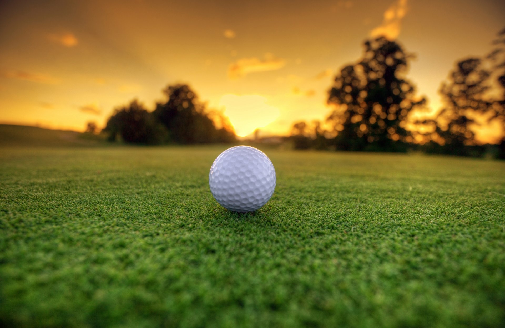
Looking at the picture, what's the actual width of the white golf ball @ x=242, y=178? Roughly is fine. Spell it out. four centimetres
